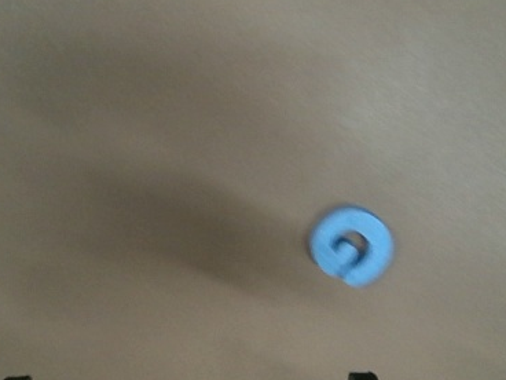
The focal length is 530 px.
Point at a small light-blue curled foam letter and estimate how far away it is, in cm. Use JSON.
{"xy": [349, 247], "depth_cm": 22.2}
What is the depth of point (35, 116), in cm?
22.7
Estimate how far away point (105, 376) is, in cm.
24.8
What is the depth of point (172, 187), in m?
0.228
